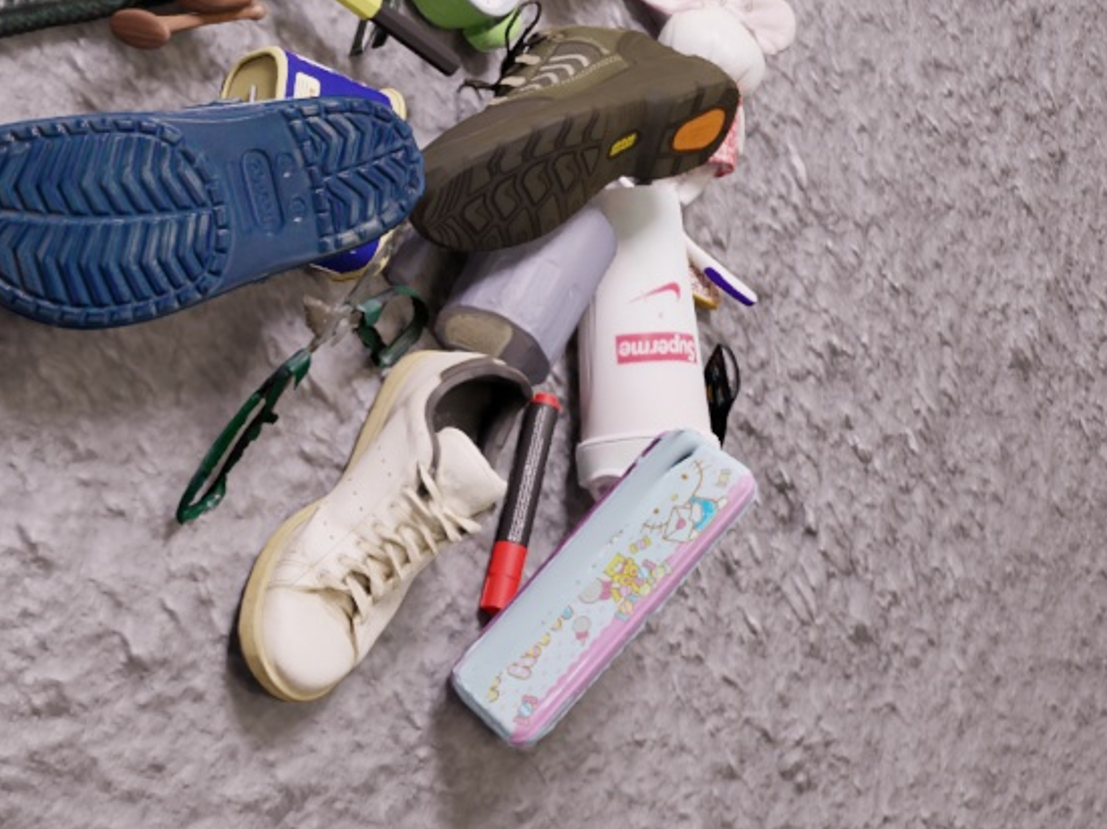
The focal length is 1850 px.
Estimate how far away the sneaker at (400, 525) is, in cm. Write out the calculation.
Edge pixels: (501, 360), (263, 690)
True size across the view ≈ 22.8 cm
Apparent size = √((501 − 263)² + (690 − 360)²) = 407 px
Distance from the camera = focal length × true size / apparent size = 1850 × 22.8 / 407 = 103.6 cm
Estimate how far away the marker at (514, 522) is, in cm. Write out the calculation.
Edge pixels: (543, 387), (490, 620)
True size across the view ≈ 15.2 cm
Apparent size = √((543 − 490)² + (620 − 387)²) = 239 px
Distance from the camera = focal length × true size / apparent size = 1850 × 15.2 / 239 = 117.7 cm
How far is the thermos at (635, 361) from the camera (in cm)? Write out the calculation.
Edge pixels: (613, 186), (613, 486)
True size across the view ≈ 19.9 cm
Apparent size = 486 − 186 = 300 px
Distance from the camera = focal length × true size / apparent size = 1850 × 19.9 / 300 = 122.7 cm
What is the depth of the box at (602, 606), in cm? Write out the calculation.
Edge pixels: (721, 448), (483, 719)
True size across the view ≈ 21.6 cm
Apparent size = √((721 − 483)² + (719 − 448)²) = 361 px
Distance from the camera = focal length × true size / apparent size = 1850 × 21.6 / 361 = 110.7 cm
